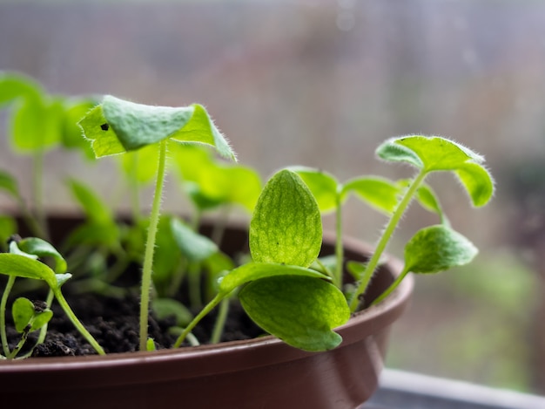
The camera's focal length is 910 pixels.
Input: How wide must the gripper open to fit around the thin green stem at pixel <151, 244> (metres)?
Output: roughly 0.003 m
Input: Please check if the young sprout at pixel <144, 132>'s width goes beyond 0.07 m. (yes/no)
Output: no
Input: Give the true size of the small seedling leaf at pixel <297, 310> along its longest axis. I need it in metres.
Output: My estimate is 0.038 m.
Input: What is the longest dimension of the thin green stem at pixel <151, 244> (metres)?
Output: I'd guess 0.079 m.
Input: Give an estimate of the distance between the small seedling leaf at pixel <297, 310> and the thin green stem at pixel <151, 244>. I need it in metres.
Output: 0.064 m or so.
